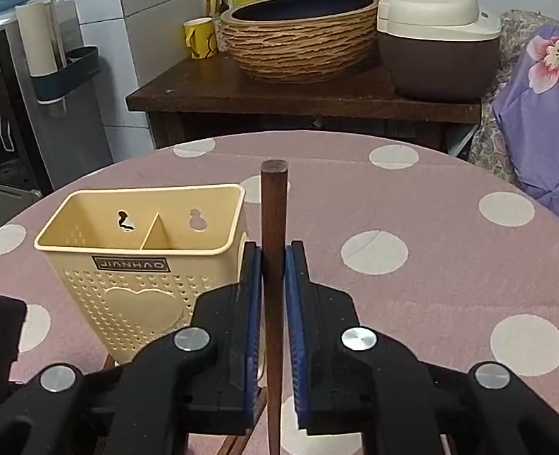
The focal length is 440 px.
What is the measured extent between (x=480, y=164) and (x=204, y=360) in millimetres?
800

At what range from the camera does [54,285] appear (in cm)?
46.2

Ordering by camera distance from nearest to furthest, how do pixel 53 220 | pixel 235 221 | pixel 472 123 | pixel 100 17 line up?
pixel 235 221, pixel 53 220, pixel 472 123, pixel 100 17

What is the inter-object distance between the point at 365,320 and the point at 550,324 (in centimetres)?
17.7

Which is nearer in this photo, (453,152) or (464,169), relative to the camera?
(464,169)

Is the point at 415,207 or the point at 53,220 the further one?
the point at 415,207

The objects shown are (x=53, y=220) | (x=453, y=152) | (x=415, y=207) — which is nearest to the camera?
(x=53, y=220)

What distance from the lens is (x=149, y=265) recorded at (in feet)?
0.858

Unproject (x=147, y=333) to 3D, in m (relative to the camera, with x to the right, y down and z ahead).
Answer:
(-0.099, 0.083, 0.315)

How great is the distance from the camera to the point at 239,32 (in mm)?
833

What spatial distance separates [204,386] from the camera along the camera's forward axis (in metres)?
0.076

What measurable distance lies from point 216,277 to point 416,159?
1.386ft

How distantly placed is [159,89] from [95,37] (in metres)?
0.239

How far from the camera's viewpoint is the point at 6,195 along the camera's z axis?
1022mm

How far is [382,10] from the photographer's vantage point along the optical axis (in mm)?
689

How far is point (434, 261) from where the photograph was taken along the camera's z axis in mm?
433

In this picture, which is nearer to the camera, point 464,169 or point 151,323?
point 151,323

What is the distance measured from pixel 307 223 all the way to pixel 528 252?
0.256 m

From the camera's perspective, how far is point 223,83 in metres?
0.948

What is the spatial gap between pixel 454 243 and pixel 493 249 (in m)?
0.044

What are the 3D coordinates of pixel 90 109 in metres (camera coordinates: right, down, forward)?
(-0.518, -0.306, 1.072)

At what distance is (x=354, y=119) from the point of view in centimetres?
86.3

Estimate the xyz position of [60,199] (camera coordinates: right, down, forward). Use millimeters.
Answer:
(-339, -32, 612)
